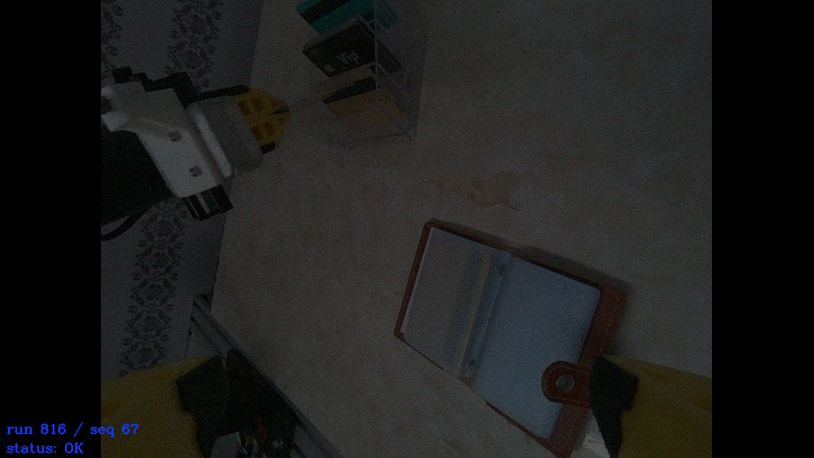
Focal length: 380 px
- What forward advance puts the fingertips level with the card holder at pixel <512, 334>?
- About 4.7in.
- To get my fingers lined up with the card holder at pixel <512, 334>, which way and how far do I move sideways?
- Right 2.7in.
